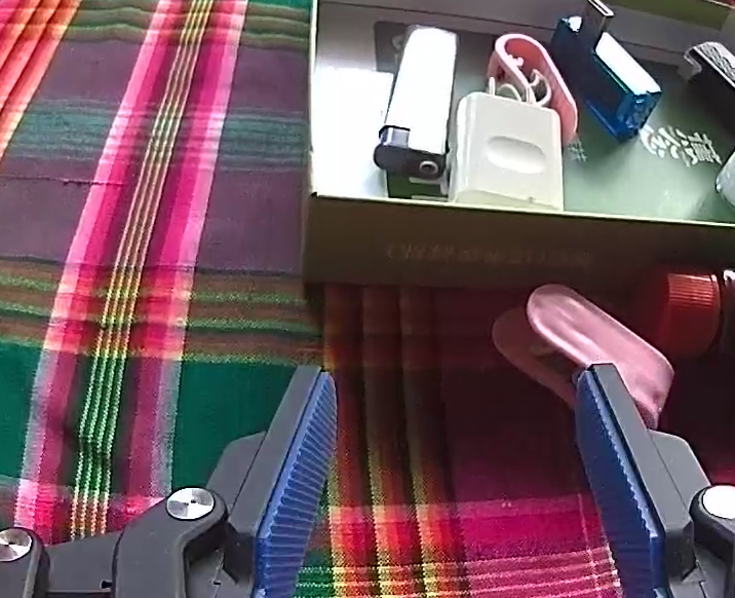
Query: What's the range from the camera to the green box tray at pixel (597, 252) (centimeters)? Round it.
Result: Depth: 17cm.
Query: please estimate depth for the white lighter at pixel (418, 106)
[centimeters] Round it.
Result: Roughly 20cm.
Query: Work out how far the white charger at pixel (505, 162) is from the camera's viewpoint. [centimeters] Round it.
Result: About 18cm.
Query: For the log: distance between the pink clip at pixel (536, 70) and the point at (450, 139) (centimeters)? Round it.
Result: That's roughly 5cm.
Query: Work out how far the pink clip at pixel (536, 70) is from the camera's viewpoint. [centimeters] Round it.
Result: It's 22cm away.
